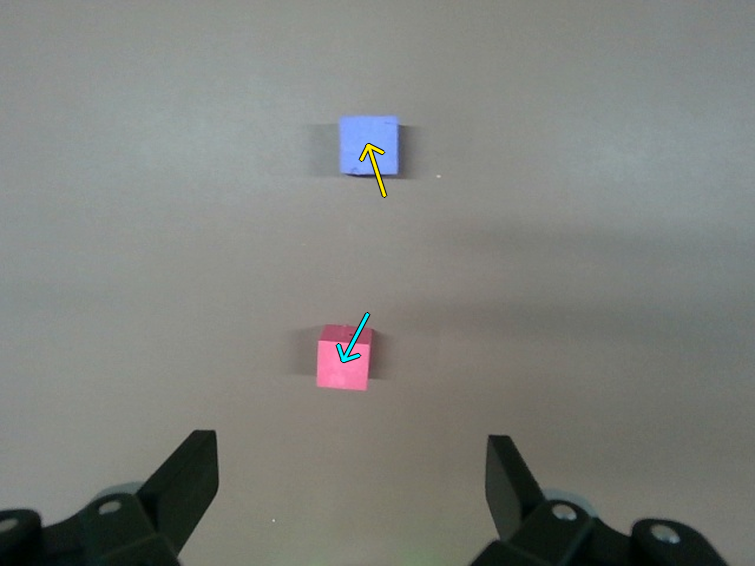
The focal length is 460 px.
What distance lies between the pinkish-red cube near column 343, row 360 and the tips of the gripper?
37.6cm

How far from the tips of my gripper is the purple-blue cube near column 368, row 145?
38.4cm

